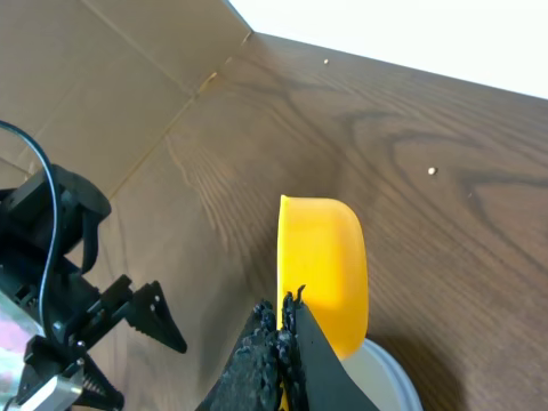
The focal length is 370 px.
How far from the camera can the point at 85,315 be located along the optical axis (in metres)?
0.343

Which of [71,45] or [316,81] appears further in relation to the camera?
[71,45]

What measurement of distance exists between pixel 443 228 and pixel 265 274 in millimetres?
216

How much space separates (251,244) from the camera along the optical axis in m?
0.510

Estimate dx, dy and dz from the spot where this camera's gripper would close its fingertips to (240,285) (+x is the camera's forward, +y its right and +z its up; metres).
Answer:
(0.387, -0.042, -0.070)

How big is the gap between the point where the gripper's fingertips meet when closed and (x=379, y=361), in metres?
0.227

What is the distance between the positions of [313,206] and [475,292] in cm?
23.4

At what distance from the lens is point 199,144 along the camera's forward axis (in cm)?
77.6

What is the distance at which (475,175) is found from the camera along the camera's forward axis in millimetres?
354

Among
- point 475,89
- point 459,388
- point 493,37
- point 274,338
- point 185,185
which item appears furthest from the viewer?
point 185,185

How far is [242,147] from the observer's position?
2.159 ft

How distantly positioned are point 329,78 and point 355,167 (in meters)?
0.208

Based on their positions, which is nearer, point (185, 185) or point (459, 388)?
point (459, 388)

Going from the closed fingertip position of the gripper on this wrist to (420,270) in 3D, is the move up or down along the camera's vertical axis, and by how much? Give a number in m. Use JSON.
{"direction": "down", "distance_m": 0.025}

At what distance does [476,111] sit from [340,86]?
0.225 meters

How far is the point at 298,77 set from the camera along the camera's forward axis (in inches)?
26.05

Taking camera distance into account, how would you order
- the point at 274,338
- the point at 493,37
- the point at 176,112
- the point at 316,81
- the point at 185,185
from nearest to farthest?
the point at 274,338 < the point at 493,37 < the point at 316,81 < the point at 185,185 < the point at 176,112

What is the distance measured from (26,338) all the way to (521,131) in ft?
4.104

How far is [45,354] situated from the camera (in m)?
0.293

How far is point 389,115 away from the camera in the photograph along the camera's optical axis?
46.8 cm

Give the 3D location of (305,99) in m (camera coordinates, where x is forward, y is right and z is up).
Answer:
(0.608, 0.052, 0.173)

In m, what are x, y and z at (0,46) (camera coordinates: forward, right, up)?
(0.723, -0.544, 0.317)

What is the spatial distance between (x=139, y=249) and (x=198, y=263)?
0.199 metres

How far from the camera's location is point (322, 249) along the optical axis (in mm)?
126

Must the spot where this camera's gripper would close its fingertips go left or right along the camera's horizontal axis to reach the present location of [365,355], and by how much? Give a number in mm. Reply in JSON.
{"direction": "right", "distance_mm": 74}

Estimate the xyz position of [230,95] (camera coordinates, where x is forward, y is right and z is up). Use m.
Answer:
(0.805, -0.096, 0.240)

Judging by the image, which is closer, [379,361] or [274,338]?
[274,338]
